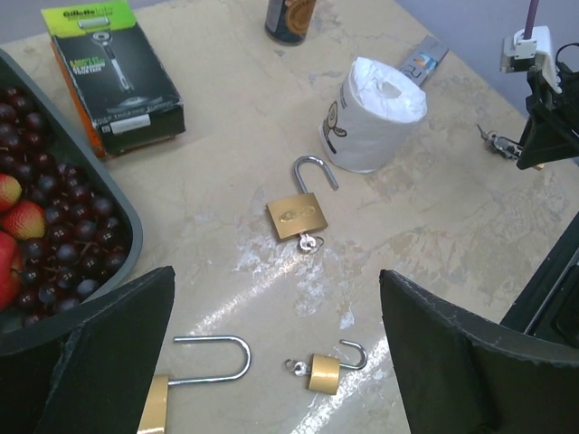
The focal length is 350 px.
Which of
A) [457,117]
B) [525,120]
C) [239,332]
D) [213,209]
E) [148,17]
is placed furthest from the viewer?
[525,120]

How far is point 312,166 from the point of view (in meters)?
0.497

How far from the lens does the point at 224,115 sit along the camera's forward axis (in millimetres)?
499

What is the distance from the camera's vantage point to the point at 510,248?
522 millimetres

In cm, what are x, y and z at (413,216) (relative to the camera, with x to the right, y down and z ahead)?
(16.9, -0.5, 50.3)

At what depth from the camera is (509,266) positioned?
507 millimetres

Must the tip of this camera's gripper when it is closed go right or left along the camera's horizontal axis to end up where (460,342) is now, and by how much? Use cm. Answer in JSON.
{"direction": "right", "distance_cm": 4.5}

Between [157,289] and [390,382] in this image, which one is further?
[390,382]

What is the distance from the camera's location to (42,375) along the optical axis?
7.0cm

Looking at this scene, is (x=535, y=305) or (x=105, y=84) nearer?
(x=105, y=84)

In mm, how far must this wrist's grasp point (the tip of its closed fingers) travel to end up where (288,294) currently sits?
269

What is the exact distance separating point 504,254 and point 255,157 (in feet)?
1.270

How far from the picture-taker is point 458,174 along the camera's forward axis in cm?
56.1

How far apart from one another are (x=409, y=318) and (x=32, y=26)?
0.604m

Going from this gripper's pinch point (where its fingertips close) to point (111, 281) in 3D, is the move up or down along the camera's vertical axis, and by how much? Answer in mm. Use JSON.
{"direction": "down", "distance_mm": 30}

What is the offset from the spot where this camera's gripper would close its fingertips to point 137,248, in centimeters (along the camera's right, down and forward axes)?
(-13.9, 0.2, 18.0)

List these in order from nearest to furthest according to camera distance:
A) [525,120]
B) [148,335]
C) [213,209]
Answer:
[148,335]
[213,209]
[525,120]

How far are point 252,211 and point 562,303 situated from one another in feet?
1.486

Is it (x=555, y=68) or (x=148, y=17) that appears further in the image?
(x=148, y=17)

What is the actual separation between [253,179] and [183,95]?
164mm

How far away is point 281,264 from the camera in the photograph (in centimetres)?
42.4

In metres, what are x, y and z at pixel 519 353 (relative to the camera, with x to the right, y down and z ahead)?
(0.042, 0.025, 0.066)

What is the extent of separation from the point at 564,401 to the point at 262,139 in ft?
1.556

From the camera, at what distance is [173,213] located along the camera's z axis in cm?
41.8

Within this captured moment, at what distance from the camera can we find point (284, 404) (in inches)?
14.13

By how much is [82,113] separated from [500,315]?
1.894ft

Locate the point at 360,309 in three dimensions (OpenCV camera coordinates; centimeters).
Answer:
(7.8, 10.8, 42.3)
